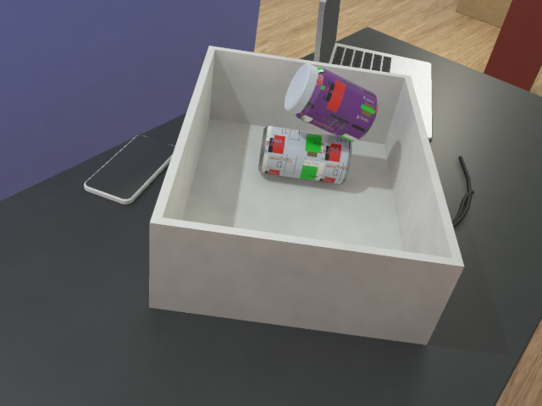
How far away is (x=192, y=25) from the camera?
132.8 centimetres

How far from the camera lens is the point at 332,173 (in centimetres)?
80.1

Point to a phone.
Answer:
(130, 170)

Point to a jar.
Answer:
(331, 102)

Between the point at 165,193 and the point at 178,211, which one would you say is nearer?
the point at 165,193

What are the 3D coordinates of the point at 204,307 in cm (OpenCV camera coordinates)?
(-7.0, 11.0, 62.0)

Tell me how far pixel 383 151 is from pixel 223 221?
1.021 ft

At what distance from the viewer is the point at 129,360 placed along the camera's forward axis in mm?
571

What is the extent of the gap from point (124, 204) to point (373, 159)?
381 millimetres

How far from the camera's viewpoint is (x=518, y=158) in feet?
3.171

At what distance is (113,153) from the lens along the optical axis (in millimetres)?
828

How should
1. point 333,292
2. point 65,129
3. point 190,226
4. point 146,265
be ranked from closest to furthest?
point 190,226
point 333,292
point 146,265
point 65,129

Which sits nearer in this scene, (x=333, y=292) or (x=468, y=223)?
(x=333, y=292)

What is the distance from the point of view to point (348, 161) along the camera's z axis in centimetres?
79.5

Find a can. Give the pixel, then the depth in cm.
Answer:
(305,155), 79.2 cm

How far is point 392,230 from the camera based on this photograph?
775mm

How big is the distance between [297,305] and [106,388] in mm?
202

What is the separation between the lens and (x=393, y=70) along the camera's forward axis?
1136 mm

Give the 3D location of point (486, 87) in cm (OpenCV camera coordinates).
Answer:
(42.2, -22.6, 116.1)

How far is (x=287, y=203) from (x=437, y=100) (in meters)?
0.455
